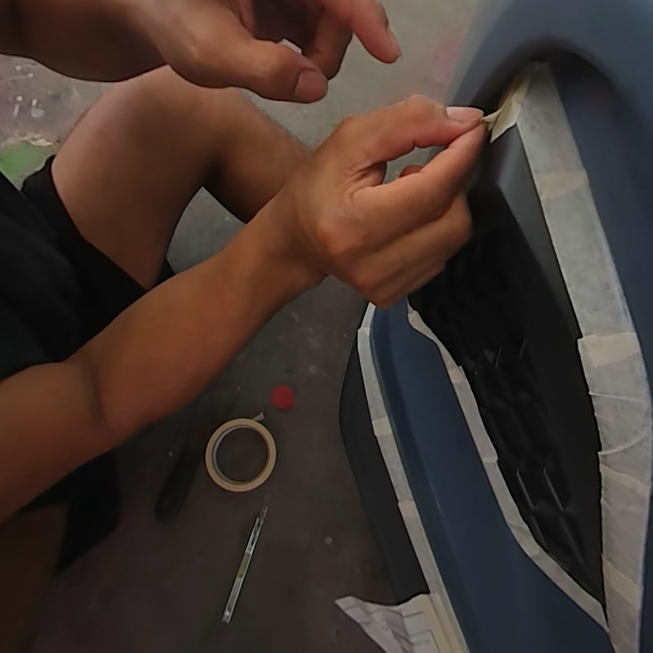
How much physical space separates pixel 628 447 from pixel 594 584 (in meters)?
0.197

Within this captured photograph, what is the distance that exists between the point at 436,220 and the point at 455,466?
0.240 metres

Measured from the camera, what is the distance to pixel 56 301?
33.2 cm

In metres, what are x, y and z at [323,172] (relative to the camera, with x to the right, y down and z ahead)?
(-0.001, -0.078, 0.197)

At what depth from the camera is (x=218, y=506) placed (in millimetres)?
570

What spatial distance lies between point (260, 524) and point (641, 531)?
49.9 centimetres

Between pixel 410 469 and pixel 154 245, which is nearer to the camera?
pixel 410 469

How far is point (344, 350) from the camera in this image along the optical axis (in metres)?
0.626

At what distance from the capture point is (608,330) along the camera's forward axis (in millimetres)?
134

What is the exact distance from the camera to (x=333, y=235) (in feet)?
0.581

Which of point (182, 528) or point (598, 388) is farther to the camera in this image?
point (182, 528)

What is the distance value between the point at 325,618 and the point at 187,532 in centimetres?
22.6

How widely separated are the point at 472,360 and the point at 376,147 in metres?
0.208

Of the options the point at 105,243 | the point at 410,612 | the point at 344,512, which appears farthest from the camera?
the point at 344,512

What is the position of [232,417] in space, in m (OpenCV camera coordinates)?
(-0.140, 0.135, 0.579)

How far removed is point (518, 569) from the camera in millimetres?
300

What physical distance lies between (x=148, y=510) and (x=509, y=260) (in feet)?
1.825

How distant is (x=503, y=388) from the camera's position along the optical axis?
30.4 cm

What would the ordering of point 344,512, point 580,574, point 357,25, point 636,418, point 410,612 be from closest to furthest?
point 636,418, point 357,25, point 580,574, point 410,612, point 344,512

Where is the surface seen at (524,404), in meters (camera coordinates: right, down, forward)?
(0.148, 0.059, 0.292)

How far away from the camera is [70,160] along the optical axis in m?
0.440

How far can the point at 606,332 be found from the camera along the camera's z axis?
5.27 inches

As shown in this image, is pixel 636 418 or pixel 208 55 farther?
pixel 208 55
